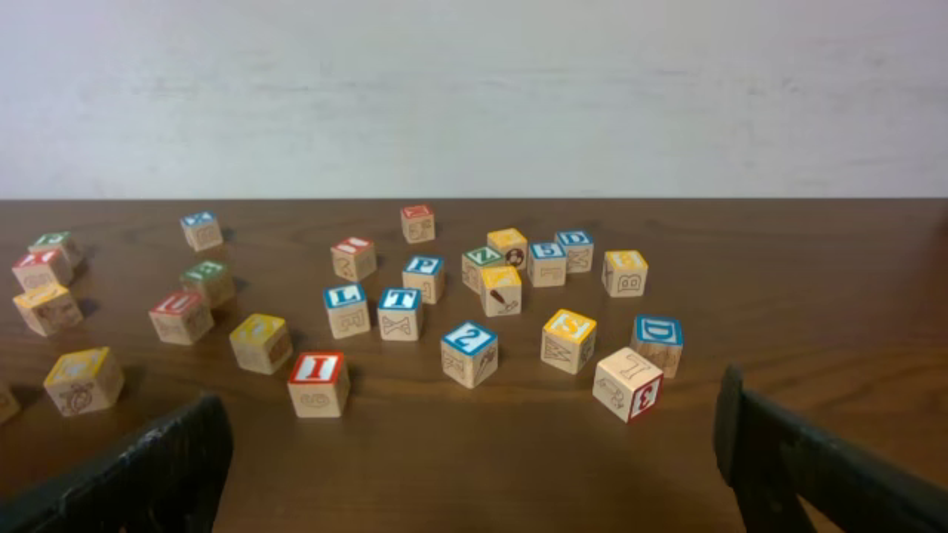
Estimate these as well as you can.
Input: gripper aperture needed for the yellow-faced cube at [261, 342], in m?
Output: 0.047m
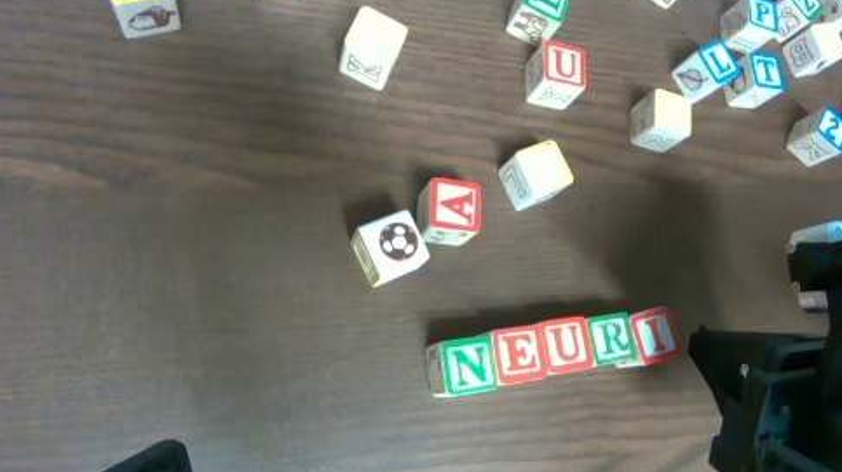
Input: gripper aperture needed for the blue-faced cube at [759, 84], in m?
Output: 0.037m
